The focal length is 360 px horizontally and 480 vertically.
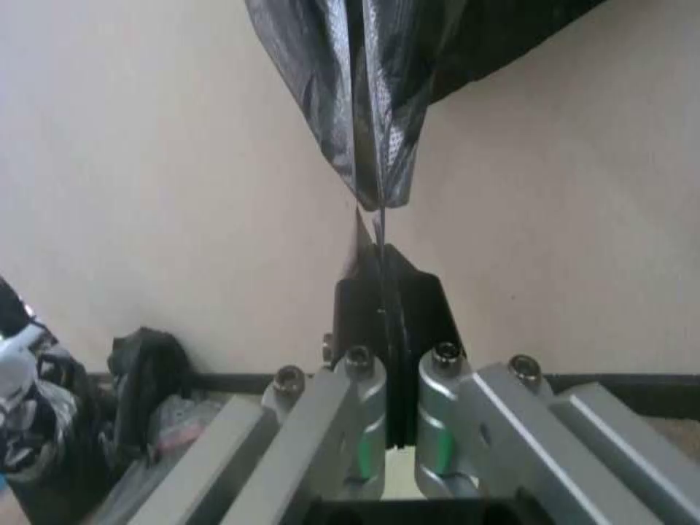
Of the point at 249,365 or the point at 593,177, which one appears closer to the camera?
the point at 593,177

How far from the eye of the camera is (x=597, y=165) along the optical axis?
14.43 inches

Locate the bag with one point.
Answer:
[364,109]

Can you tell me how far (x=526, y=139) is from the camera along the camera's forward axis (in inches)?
15.03

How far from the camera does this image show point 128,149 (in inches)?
25.54

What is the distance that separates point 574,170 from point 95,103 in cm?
74.4

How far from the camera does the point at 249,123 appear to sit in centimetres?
51.1

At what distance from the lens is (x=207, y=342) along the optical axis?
934 millimetres

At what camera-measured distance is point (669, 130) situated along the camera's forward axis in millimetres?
328

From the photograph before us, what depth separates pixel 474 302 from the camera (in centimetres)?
52.0

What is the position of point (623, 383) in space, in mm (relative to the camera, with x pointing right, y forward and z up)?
(369, 479, -124)

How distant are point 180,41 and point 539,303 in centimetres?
55.9

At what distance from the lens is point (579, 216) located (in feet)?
1.313

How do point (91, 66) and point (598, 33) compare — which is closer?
point (598, 33)

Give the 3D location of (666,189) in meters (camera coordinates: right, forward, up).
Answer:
(0.315, 0.353, 0.054)

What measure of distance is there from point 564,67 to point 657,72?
73mm

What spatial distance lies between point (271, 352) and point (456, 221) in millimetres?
525

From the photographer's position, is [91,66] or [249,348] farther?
[249,348]
